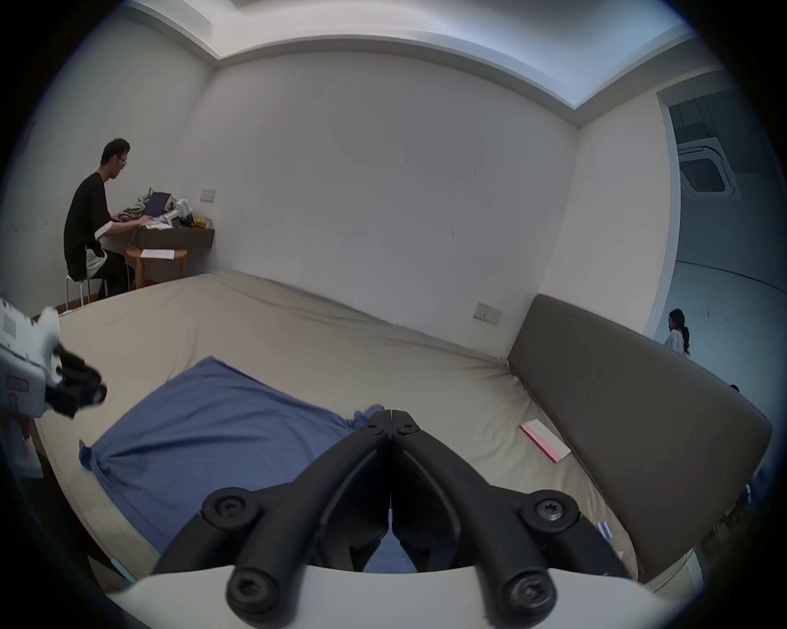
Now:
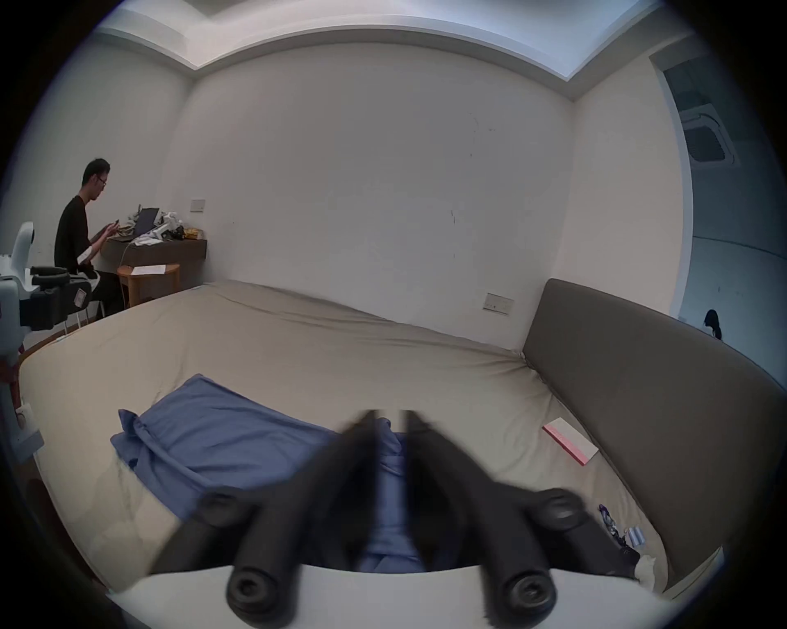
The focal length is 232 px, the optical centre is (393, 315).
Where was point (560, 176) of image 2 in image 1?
[556, 198]
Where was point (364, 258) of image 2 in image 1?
[366, 261]
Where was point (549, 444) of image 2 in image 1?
[524, 441]
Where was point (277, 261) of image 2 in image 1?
[282, 257]
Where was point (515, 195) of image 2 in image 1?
[511, 214]
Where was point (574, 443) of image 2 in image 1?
[548, 443]
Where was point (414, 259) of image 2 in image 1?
[412, 266]
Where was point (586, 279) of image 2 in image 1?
[570, 297]
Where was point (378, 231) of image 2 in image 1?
[381, 237]
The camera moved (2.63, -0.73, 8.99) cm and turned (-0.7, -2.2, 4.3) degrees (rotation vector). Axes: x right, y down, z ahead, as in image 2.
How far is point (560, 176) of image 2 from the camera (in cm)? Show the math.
Same point in image 1: (556, 198)
Lens distortion: too large to triangulate
Depth by eye: about 101.6 cm
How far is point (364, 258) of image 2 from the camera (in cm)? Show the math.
Same point in image 1: (366, 261)
Lens distortion: small
Without the rotation = (366, 261) rotated by (0.7, 2.2, -4.3) degrees = (371, 260)
Disparity in x = 371 - 364 = 7 px, too small to triangulate
Depth by eye: about 125.4 cm
